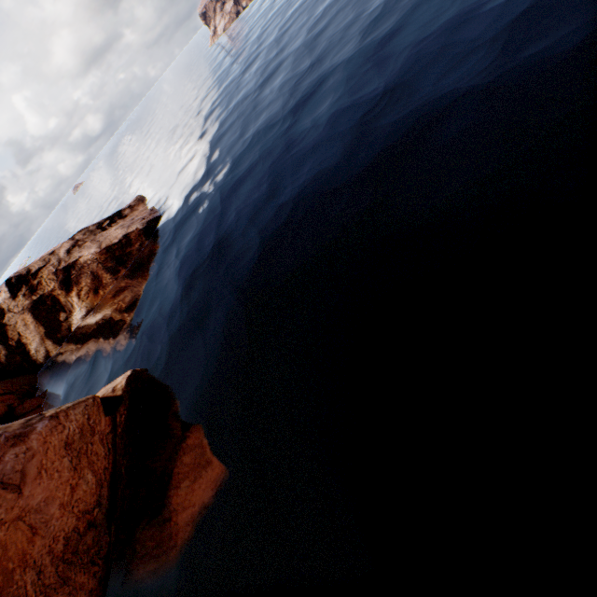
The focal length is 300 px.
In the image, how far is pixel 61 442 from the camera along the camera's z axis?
15.7m

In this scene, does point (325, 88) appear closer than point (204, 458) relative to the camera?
No

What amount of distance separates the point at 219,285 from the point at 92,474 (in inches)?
560

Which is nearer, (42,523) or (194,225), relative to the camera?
(42,523)

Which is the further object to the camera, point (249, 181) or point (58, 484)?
point (249, 181)

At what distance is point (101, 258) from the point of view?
42.2m

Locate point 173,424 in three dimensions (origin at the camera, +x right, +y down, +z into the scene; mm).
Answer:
(-8098, 8158, 19266)

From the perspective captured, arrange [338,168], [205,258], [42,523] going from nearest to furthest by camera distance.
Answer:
[42,523]
[338,168]
[205,258]

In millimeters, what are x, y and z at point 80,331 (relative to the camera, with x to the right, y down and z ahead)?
(-30692, 4666, 42062)

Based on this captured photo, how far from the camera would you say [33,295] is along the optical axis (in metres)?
42.2

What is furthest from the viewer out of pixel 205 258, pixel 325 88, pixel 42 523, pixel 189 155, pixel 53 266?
pixel 189 155

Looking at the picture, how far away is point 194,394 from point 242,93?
5407cm

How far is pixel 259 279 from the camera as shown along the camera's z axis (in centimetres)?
2134

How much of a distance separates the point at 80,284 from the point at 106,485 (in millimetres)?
35104

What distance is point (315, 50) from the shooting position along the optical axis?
39562 mm

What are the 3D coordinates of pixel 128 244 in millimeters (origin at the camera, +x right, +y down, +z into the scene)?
(-24452, -7704, 42875)

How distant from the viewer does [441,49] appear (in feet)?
70.9

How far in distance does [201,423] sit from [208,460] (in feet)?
7.63

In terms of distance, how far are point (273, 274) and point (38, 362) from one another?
1796 inches

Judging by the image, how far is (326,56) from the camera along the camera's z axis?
3606cm

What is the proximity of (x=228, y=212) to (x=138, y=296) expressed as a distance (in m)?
14.8

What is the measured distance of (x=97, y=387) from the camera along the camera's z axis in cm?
2928

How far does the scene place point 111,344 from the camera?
32562 mm
